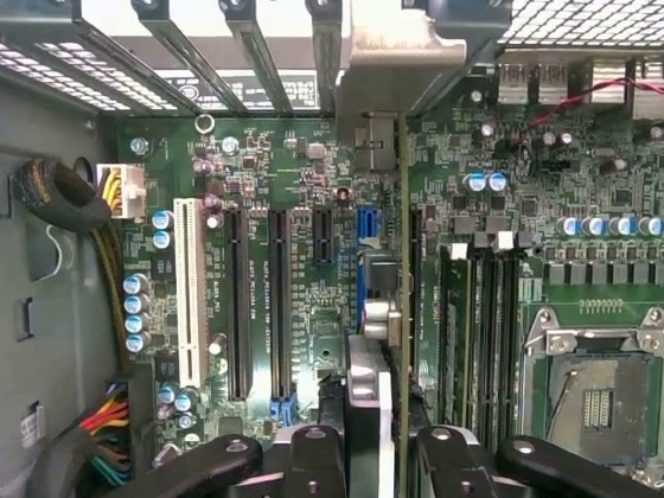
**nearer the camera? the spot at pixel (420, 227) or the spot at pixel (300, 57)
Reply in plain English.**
I'd say the spot at pixel (300, 57).

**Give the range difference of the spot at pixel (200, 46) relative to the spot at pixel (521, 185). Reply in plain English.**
-8.9 centimeters, approximately.

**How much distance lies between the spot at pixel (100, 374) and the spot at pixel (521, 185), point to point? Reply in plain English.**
Straight line: 21.4 centimeters.

